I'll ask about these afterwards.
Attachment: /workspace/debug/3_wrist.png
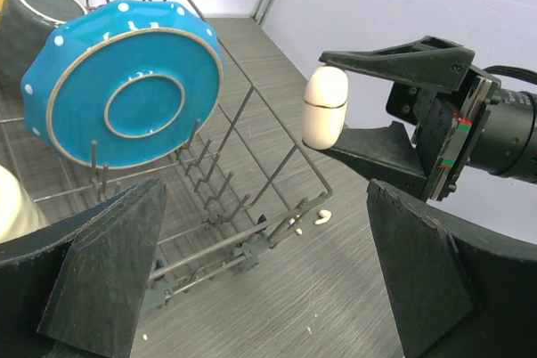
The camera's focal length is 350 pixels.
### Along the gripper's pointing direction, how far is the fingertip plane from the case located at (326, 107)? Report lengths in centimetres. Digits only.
5.2

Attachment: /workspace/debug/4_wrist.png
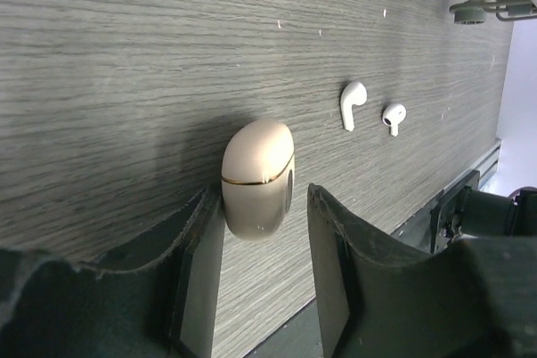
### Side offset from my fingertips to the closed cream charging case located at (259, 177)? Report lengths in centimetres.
left by 0.2

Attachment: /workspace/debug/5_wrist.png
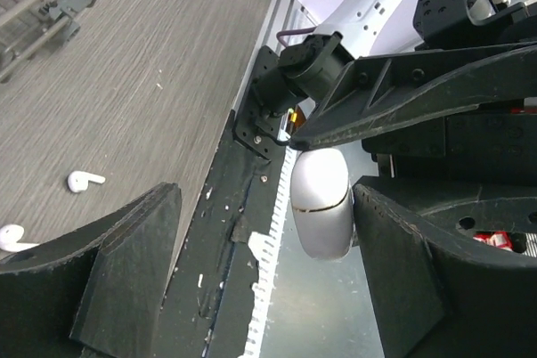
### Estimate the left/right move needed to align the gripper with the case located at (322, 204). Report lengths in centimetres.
right by 2.1

